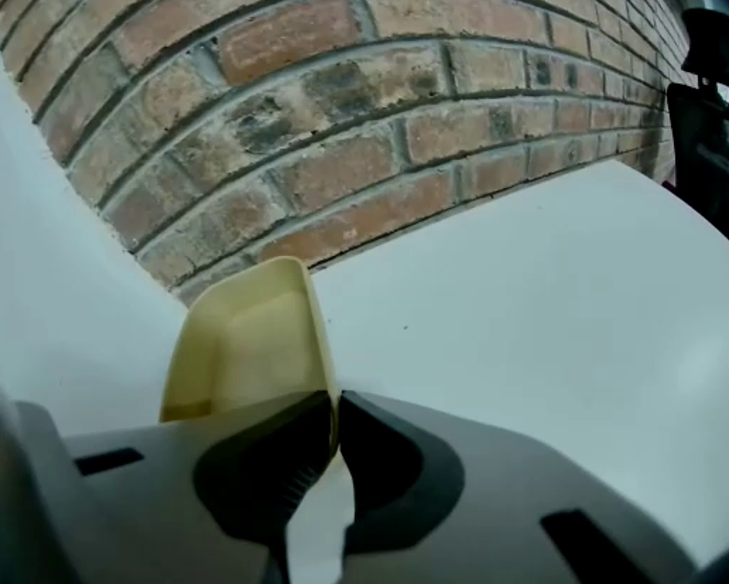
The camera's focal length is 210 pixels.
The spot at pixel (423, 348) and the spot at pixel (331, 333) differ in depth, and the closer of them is the spot at pixel (423, 348).
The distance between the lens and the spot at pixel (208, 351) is 14 cm.
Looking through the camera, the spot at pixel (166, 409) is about 10 cm away.
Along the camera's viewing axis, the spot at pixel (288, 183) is 17 cm out.
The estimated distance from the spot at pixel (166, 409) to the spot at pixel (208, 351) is 6 cm.
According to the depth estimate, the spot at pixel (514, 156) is 22 cm from the camera.
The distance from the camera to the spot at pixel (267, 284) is 18 cm.
